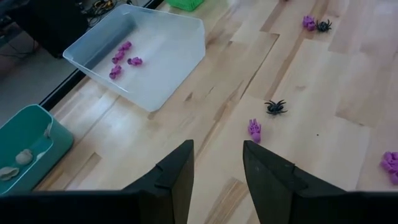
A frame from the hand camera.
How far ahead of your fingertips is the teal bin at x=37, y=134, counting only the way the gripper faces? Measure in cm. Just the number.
24.5
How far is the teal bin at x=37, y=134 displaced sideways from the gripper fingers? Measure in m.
left by 0.322
